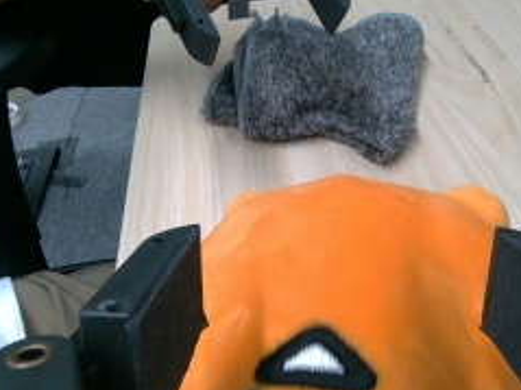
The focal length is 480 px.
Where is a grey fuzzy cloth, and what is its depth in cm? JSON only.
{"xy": [310, 83], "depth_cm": 30.4}
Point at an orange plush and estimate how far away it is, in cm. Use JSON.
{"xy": [352, 386], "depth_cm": 10.0}
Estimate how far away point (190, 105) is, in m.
0.36
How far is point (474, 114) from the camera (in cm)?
32.6
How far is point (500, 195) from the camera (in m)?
0.27
